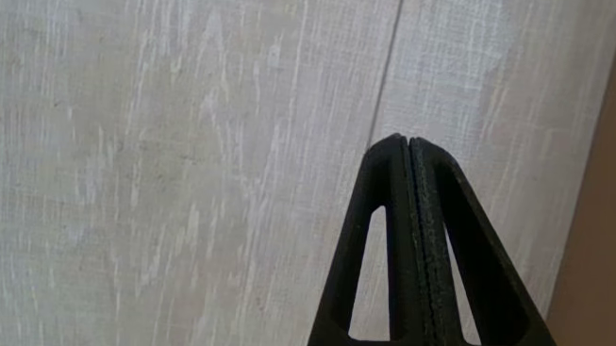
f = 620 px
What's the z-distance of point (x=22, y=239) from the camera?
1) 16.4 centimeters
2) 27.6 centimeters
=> 2)
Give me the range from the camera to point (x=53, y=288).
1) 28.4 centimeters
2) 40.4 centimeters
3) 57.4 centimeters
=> 1)
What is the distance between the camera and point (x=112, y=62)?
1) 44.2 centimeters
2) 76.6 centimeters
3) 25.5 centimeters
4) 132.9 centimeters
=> 3)
